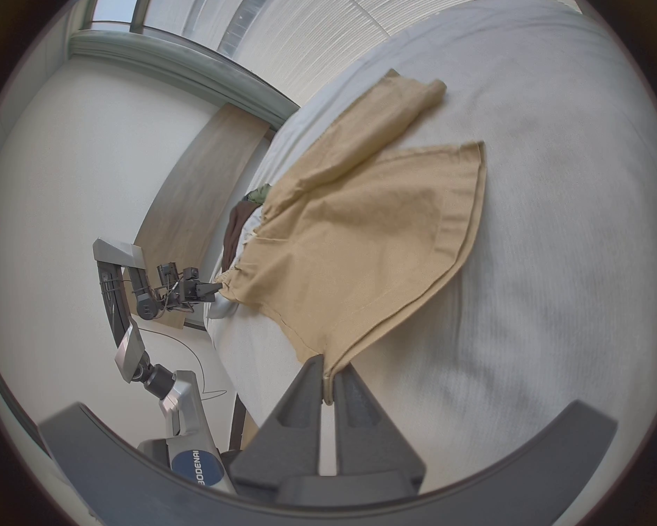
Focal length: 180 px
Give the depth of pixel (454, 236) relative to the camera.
Approx. 11.3 centimetres
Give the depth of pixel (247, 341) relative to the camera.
Approx. 33.8 centimetres
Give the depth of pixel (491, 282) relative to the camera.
Approx. 9.4 centimetres
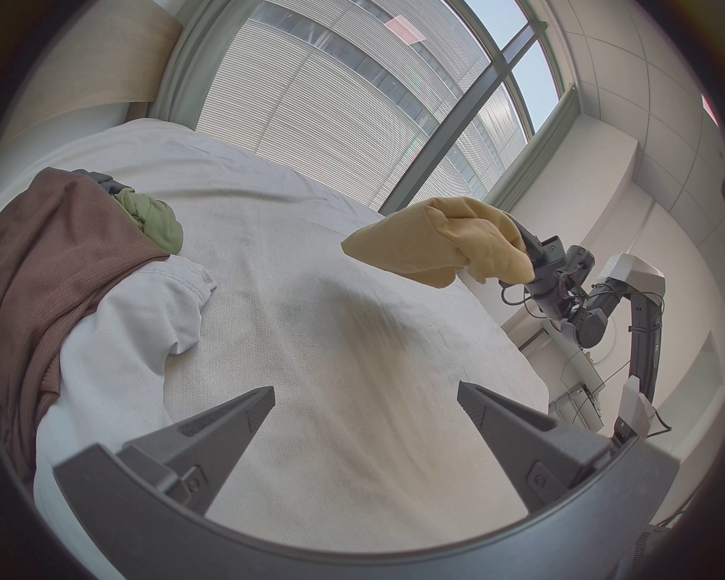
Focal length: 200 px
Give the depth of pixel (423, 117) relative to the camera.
Approx. 102.6 centimetres
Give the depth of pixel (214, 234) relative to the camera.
Approx. 25.3 centimetres
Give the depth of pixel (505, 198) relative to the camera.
Approx. 152.6 centimetres
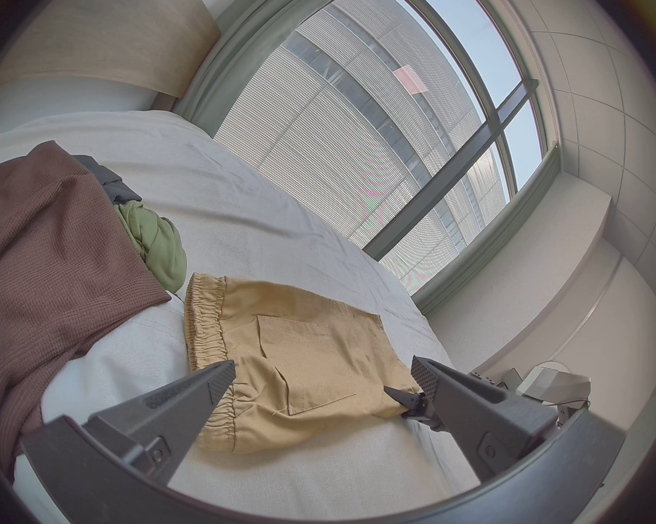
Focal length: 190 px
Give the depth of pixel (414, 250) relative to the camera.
Approx. 154.7 centimetres
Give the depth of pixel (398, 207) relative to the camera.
Approx. 140.0 centimetres
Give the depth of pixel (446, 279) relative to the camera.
Approx. 165.9 centimetres
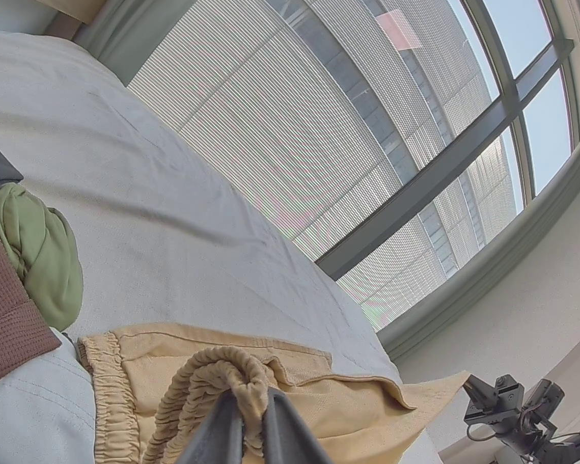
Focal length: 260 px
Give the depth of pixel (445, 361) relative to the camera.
Approx. 170.6 centimetres
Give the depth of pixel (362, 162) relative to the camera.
Approx. 134.1 centimetres
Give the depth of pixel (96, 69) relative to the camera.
Approx. 61.9 centimetres
